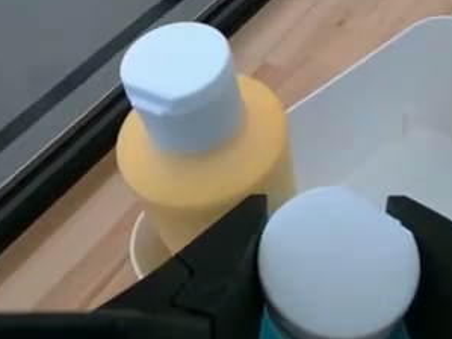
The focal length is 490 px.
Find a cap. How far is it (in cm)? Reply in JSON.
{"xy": [336, 250], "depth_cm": 8.0}
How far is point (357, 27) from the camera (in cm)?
37.0
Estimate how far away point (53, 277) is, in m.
0.265
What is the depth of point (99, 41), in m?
1.725
